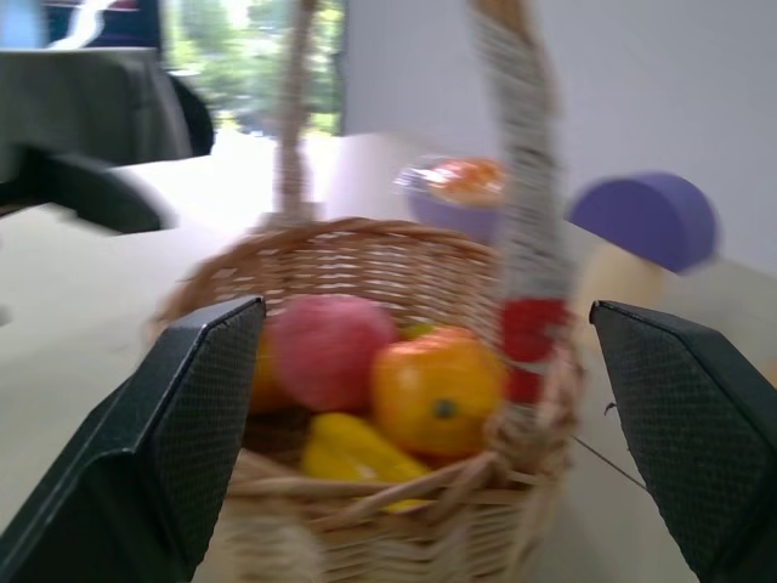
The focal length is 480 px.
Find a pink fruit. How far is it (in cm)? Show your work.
Pixel: (328, 337)
Edges: (333, 295), (333, 409)
Apparent size = 409 - 295 = 114 px
Actual size ≈ 5.5 cm
Depth = focal length · actual size / apparent size = 480 · 5.5 / 114 = 23.2 cm
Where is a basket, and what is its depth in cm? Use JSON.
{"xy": [289, 527], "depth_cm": 15.1}
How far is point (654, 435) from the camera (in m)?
0.08
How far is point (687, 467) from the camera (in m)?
0.07
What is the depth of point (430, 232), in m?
0.29
